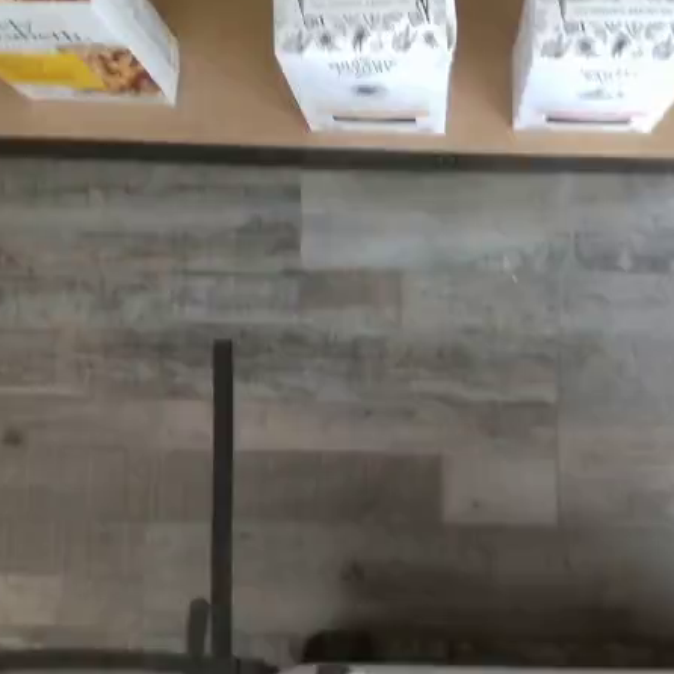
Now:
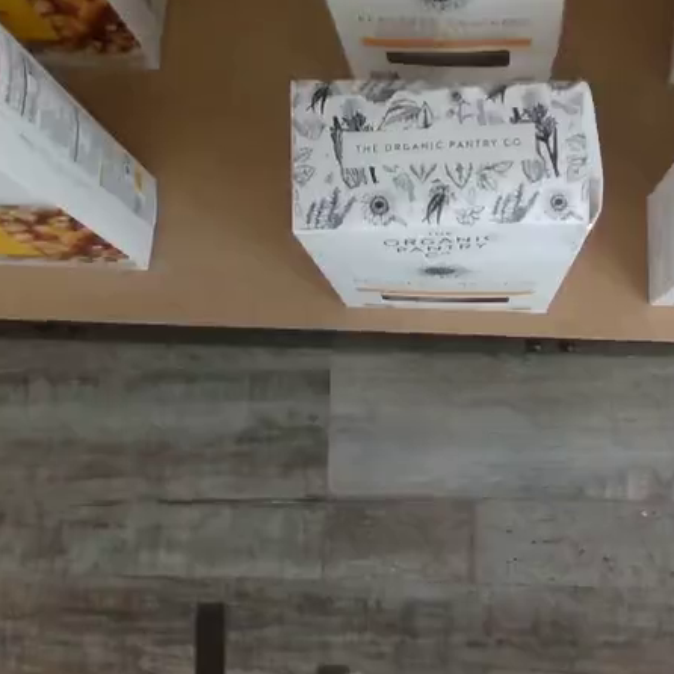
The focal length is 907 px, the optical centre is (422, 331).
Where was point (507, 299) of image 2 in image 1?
[414, 120]
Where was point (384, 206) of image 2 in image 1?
[328, 39]
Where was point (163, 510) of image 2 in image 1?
[187, 278]
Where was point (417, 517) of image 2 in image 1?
[362, 283]
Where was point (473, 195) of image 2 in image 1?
[380, 33]
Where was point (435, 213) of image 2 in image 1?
[358, 44]
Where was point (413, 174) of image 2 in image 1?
[345, 20]
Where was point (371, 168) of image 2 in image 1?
[320, 17]
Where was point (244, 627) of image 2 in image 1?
[245, 355]
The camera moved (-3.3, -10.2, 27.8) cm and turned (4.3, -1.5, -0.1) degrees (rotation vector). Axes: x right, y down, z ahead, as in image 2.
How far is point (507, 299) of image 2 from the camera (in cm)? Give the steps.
Match in image 1: (414, 120)
Lens distortion: small
Without the rotation = (414, 120) rotated by (-4.3, 1.5, 0.1) degrees = (438, 191)
Shift in y = 191 - 299 = -108 px
Pixels from centre = 191 - 331 = -140 px
Depth = (focal length × move down - pixels from centre × move ahead) / shift = (907 × (-10.2) - (-140) × 27.8) / (-108) = (-9251.4 - (-3892)) / (-108) = -5359.4 / (-108) = 49.6 cm
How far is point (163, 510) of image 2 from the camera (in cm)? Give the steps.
Match in image 1: (187, 278)
Lens distortion: small
Without the rotation = (187, 278) rotated by (-4.3, 1.5, 0.1) degrees = (213, 346)
Shift in y = 346 - 510 = -164 px
Pixels from centre = 346 - 331 = 15 px
Depth = (focal length × move down - pixels from centre × move ahead) / shift = (907 × (-10.2) - 15 × 27.8) / (-164) = (-9251.4 - 417) / (-164) = -9668.4 / (-164) = 59.0 cm
